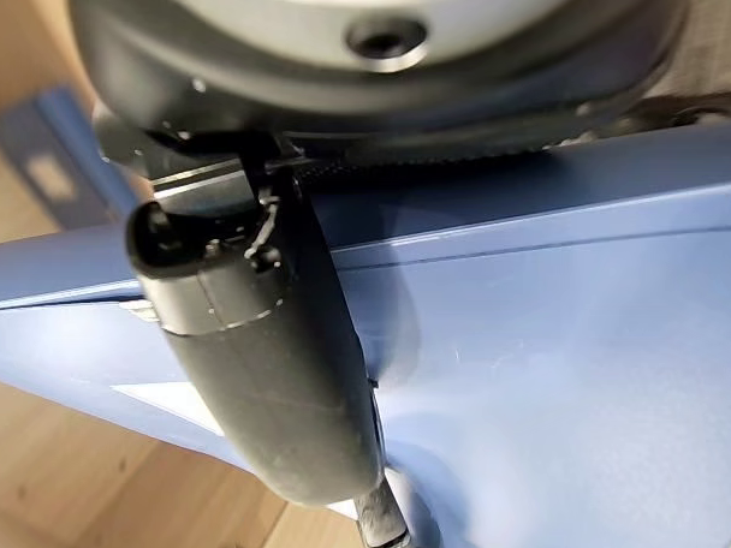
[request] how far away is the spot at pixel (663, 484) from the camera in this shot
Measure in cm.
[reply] 12.2 centimetres
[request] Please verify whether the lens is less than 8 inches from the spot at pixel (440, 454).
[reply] yes
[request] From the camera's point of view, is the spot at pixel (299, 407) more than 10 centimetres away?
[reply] no
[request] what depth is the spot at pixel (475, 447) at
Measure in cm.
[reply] 12.5 centimetres
